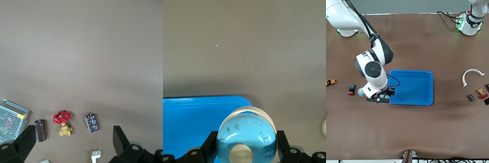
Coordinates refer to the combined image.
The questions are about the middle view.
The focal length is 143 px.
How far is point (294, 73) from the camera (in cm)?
30.1
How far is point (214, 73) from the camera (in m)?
0.295
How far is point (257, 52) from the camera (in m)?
0.295
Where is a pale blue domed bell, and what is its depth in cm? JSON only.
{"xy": [247, 141], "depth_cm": 11.7}
